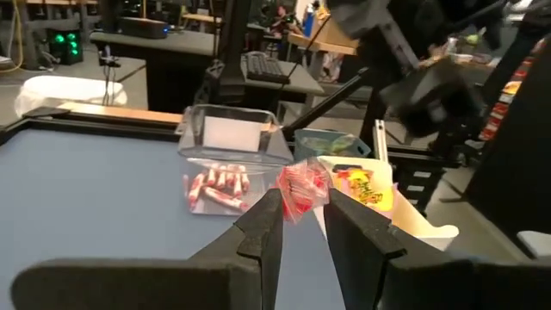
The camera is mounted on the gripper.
distance from camera to the spot at pixel column 169, row 76 ... 136.8 centimetres
straight-line distance the spot at pixel column 170, row 185 to the spot at pixel column 264, row 234 ... 43.2 centimetres
camera depth of the spot at pixel column 331, row 286 ... 33.3 centimetres
range the spot at pixel column 331, row 286 to the spot at pixel column 408, row 197 ... 50.5 centimetres
